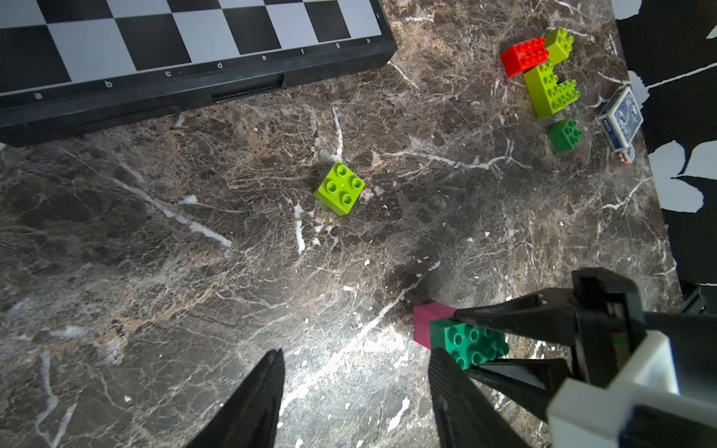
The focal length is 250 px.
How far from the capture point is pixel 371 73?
255 mm

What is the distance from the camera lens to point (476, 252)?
0.949 ft

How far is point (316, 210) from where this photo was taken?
22.1 cm

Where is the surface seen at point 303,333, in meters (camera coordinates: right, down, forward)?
(-0.040, 0.090, 0.207)

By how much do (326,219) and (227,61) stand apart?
0.428ft

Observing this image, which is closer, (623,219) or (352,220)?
(352,220)

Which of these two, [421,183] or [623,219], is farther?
[623,219]

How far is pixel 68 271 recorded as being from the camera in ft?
0.510

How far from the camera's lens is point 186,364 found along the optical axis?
0.175m

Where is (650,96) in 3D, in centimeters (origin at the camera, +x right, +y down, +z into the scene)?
(62.0, -23.4, 52.0)

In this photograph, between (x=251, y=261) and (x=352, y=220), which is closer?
(x=251, y=261)

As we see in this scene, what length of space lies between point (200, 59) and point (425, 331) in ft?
0.881

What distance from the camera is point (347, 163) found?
23.6 cm

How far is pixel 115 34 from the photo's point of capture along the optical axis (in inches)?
5.95

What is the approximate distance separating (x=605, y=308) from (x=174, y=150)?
294mm

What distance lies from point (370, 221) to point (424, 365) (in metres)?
0.145

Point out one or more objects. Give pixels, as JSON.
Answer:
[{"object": "pink brick", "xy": [425, 322]}]

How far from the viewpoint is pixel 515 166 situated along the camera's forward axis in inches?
12.97
